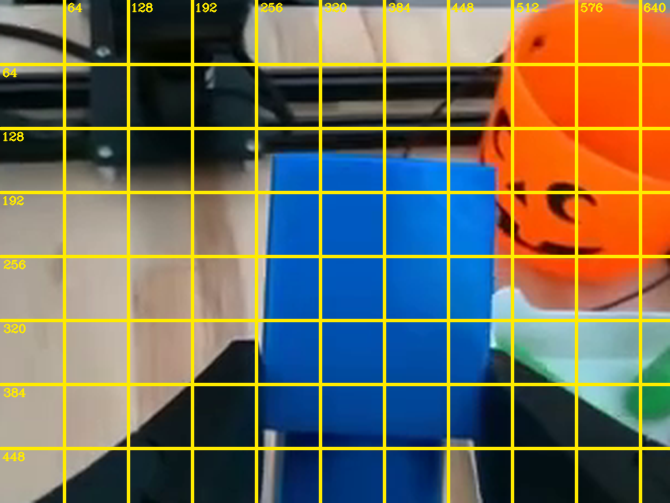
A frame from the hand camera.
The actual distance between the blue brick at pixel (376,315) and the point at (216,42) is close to 39.7 centimeters.
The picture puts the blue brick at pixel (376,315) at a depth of 9.7 centimeters.
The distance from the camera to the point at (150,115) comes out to 51.4 centimeters.
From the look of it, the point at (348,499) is 9.9 centimeters from the camera.
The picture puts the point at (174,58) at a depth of 47.3 centimeters.
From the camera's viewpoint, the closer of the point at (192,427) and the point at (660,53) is the point at (192,427).
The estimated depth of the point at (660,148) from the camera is 53.7 centimeters.
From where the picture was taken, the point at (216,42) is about 45.8 centimeters away.
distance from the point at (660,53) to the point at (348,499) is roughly 50.5 centimeters
